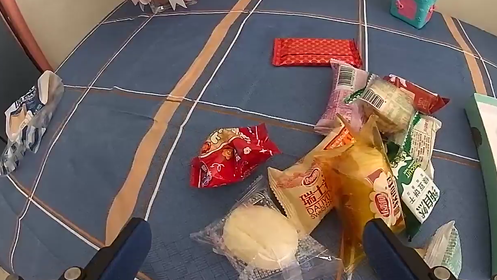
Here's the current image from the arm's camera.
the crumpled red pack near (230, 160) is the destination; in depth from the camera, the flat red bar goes closer
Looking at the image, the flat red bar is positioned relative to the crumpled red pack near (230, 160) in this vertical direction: up.
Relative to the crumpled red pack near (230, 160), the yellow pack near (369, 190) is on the right in the image.
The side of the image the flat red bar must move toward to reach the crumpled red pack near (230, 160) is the left.
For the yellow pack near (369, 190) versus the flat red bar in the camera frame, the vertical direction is down.
